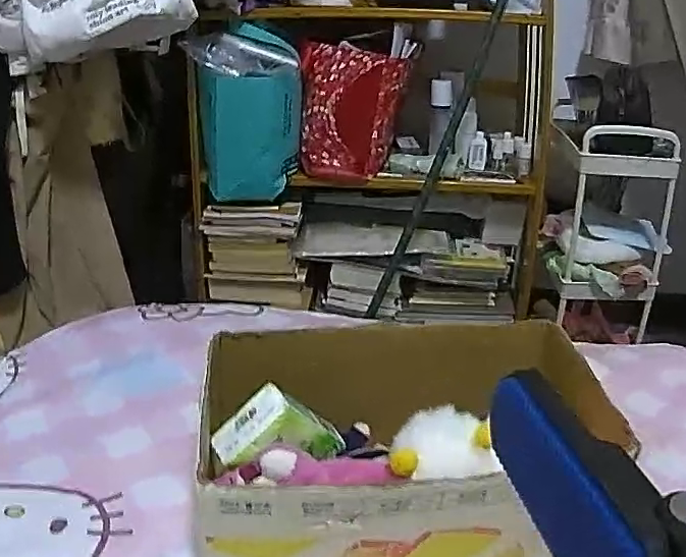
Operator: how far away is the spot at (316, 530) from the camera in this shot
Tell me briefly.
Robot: The depth of the spot at (316, 530) is 30.5cm.
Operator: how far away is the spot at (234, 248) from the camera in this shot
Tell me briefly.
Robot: The depth of the spot at (234, 248) is 123.5cm.
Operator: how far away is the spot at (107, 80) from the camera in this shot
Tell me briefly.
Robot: The depth of the spot at (107, 80) is 111.0cm.
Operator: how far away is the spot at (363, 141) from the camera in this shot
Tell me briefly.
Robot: The depth of the spot at (363, 141) is 116.5cm.
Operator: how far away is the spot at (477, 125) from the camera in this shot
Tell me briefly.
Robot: The depth of the spot at (477, 125) is 133.7cm.
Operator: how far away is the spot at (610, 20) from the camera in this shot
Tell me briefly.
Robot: The depth of the spot at (610, 20) is 116.1cm.
